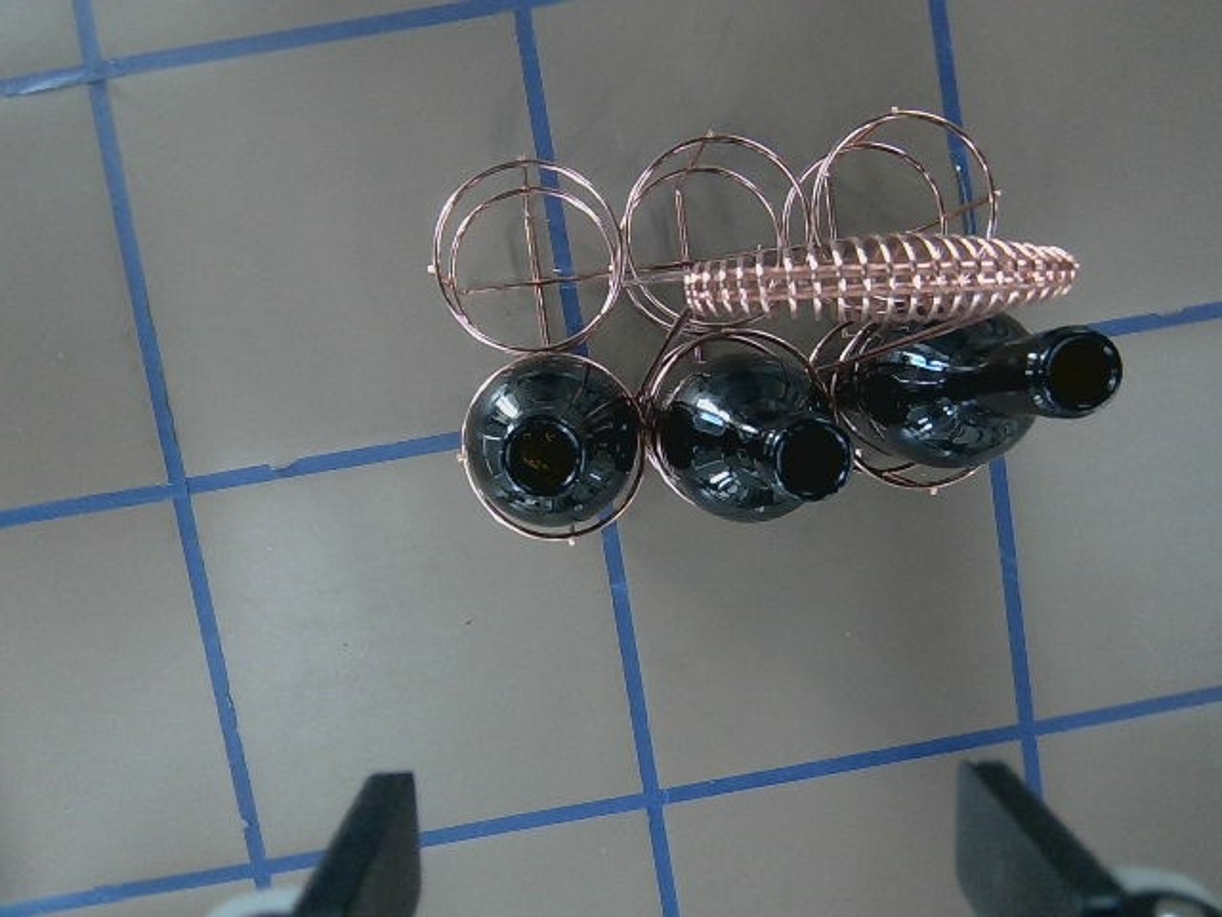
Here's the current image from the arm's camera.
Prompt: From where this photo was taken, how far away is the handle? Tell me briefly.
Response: From where the picture was taken, the handle is about 7.8 inches away.

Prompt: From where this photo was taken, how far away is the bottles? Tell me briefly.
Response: From where the picture was taken, the bottles is about 12.3 inches away.

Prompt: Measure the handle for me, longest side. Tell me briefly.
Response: The physical length of the handle comes to roughly 3.7 inches.

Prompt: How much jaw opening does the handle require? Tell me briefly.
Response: A gripper closing on the handle needs an opening of about 0.7 inches.

